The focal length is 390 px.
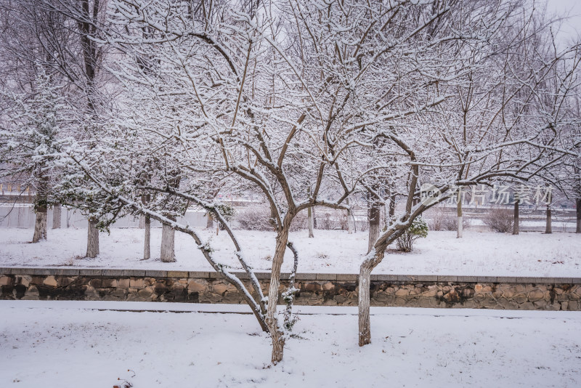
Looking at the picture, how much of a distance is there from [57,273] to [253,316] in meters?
4.15

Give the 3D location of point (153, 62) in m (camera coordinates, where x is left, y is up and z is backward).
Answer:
(2.06, 1.97, -5.87)

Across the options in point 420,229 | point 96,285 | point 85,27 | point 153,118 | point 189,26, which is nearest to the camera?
point 189,26

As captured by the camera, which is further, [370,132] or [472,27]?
[370,132]

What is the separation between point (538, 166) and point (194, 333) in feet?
18.7

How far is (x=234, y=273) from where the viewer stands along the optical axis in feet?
26.7

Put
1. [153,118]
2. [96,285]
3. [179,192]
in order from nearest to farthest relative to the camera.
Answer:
[153,118]
[179,192]
[96,285]

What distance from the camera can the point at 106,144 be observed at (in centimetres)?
677

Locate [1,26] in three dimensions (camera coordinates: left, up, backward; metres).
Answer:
(7.64, 4.42, -10.29)

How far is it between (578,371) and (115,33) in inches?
296

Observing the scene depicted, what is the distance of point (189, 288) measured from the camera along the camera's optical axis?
8.07 metres

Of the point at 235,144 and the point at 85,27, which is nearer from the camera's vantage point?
the point at 235,144

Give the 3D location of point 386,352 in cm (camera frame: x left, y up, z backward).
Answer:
(-141, -234, -575)

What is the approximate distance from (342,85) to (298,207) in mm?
1641

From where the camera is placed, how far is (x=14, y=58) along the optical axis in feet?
35.7

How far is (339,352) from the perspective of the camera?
5762mm

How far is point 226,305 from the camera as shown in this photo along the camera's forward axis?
802 centimetres

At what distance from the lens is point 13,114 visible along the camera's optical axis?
989 cm

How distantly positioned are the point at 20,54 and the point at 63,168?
19.4 feet

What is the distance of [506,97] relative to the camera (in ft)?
30.7

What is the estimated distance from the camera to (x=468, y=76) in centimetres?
611

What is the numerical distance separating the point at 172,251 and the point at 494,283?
7918 millimetres

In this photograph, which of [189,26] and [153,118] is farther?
[153,118]
